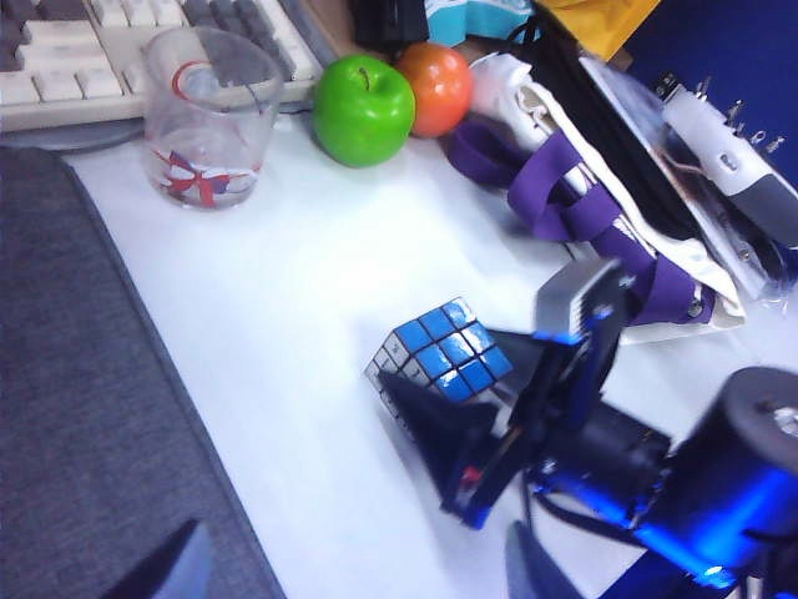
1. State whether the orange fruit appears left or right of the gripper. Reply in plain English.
Right, I think.
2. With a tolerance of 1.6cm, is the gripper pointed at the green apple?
Nope
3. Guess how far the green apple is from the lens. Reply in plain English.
I'd say 42.0cm.
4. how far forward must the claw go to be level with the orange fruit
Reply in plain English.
43.3cm or so.
